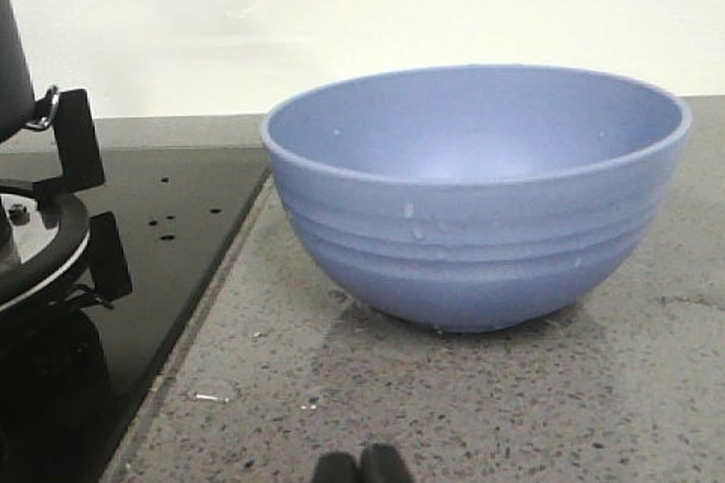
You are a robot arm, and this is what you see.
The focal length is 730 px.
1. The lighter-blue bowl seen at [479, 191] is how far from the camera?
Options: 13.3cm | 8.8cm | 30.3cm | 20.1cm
20.1cm
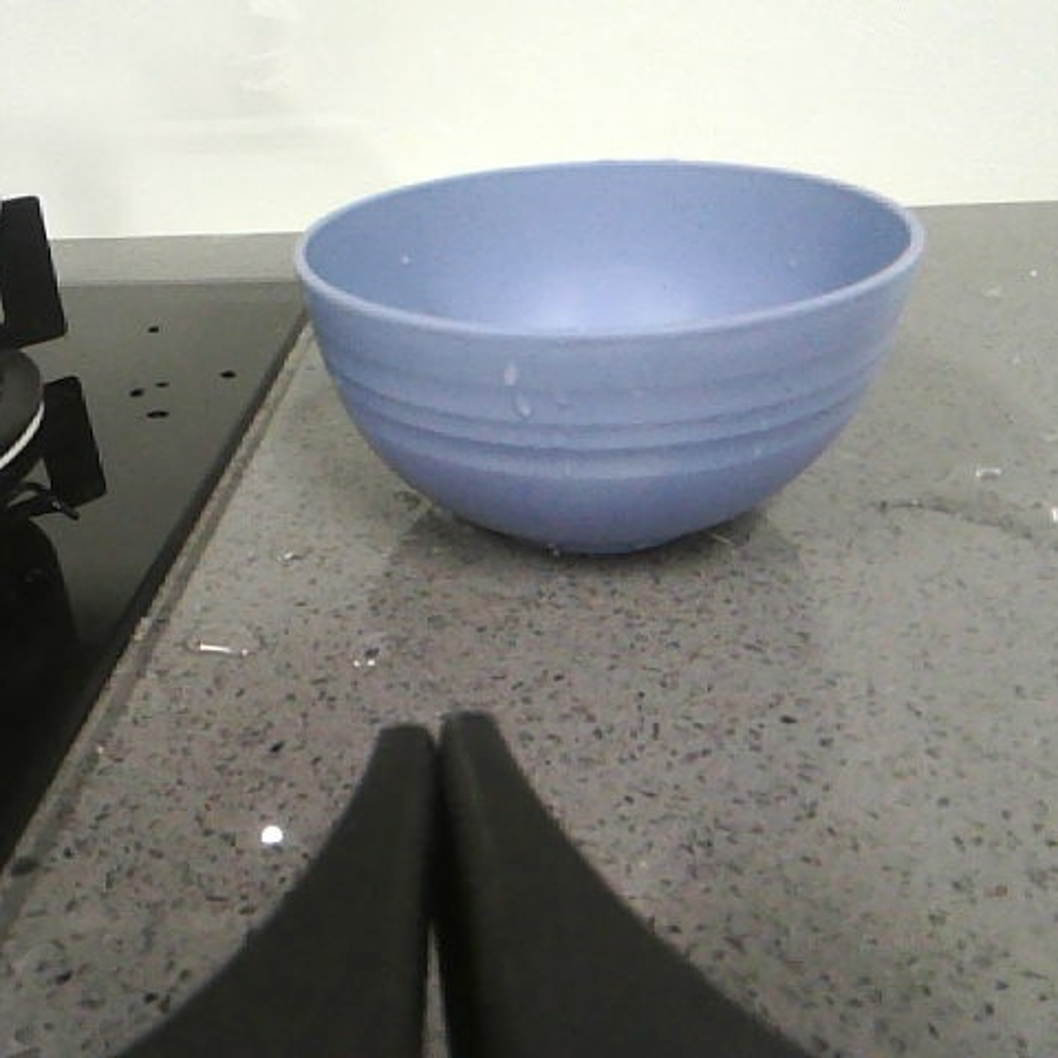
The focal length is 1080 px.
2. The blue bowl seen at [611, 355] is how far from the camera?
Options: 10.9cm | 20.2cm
20.2cm
